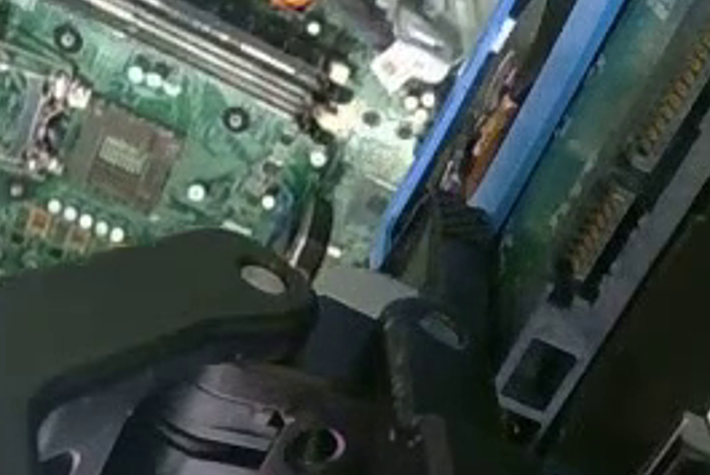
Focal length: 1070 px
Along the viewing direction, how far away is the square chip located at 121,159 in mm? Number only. 466
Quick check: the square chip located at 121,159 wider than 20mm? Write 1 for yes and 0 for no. 1
